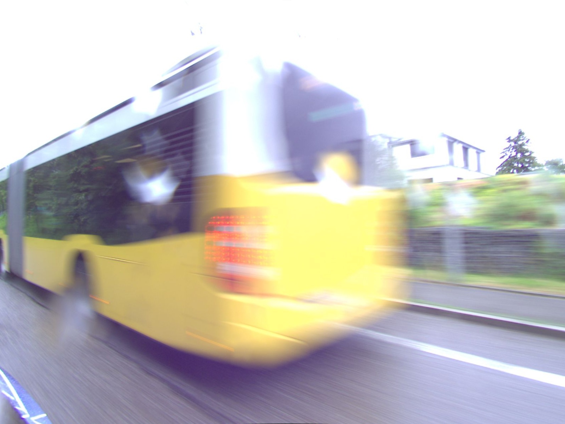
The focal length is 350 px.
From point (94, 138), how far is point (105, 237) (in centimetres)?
129

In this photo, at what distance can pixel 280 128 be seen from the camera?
91.8 inches

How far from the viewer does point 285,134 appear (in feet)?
7.59

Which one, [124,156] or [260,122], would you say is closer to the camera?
[260,122]

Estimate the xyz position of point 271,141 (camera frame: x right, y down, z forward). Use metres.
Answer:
(-0.07, -0.46, 2.36)

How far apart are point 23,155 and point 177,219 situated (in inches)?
239

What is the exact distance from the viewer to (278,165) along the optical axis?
7.43 feet

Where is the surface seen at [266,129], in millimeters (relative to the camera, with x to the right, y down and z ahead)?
(-110, -569, 2499)

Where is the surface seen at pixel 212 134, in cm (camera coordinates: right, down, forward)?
(-58, -62, 292)

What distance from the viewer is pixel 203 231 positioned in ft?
16.8

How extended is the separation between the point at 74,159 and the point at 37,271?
7.70 feet

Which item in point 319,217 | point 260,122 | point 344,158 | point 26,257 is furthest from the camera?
point 26,257

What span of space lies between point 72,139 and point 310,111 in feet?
14.7

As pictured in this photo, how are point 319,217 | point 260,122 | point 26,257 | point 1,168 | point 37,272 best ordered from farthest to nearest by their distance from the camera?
point 1,168 → point 26,257 → point 37,272 → point 260,122 → point 319,217

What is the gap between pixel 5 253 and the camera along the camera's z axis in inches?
334

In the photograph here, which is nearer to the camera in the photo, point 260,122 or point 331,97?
point 331,97

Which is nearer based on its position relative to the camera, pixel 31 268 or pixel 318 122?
pixel 318 122

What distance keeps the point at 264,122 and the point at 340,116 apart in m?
0.74

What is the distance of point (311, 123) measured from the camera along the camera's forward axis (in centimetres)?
203

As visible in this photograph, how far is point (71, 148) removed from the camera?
5.15 metres

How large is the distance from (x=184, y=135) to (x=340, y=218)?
1.63 m

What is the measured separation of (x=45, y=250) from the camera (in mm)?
5899

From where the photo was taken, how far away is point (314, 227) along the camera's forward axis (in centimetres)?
209
